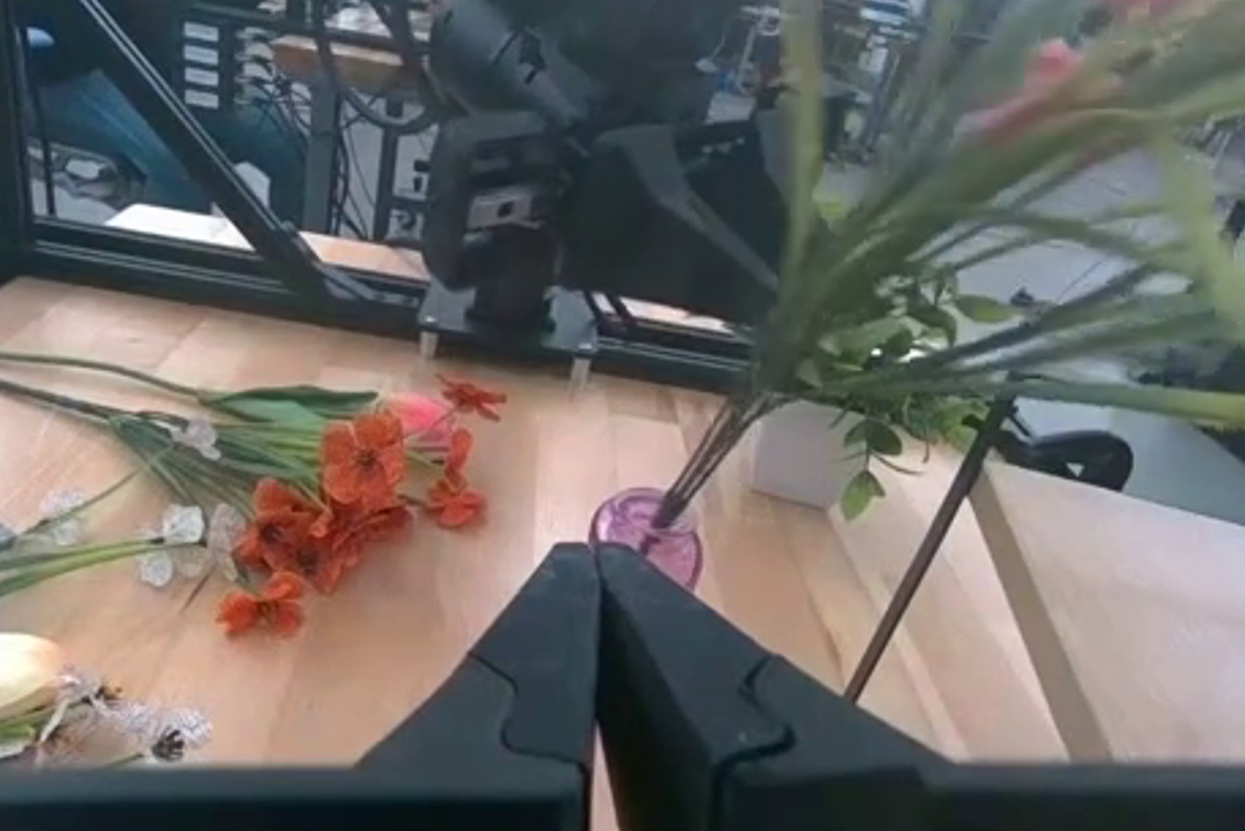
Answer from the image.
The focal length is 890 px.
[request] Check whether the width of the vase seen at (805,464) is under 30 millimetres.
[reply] No.
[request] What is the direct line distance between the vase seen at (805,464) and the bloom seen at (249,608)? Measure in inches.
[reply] 12.2 inches.
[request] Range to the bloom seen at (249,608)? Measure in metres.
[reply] 0.361 metres.
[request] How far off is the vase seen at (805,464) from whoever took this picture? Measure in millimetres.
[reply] 500 millimetres.
